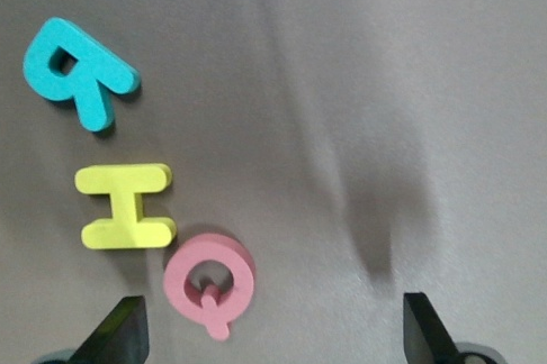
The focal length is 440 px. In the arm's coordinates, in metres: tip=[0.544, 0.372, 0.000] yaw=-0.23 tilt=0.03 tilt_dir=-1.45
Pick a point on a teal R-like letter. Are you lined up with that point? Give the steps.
Teal R-like letter: pixel (98, 73)
Spot straight below the gripper: (276, 296)
Offset right in the image ≈ -0.058 m
Offset up in the image ≈ 0.085 m
Image right, in the arm's axes = (cos(yaw), sin(yaw)) = (cos(-0.23), sin(-0.23)) = (0.974, -0.228)
Image up, in the arm's axes = (-sin(yaw), cos(yaw)) = (0.228, 0.974)
Move = offset right × image right + offset up × image up = -0.058 × (0.974, -0.228) + 0.085 × (0.228, 0.974) = (-0.037, 0.096) m
Target = tip + move = (0.544, 0.372) + (-0.037, 0.096) = (0.507, 0.468) m
Length of the move = √((-0.037)² + 0.096²) = 0.103 m
Lined up (within 0.02 m)? 0.103 ≥ 0.02, so no
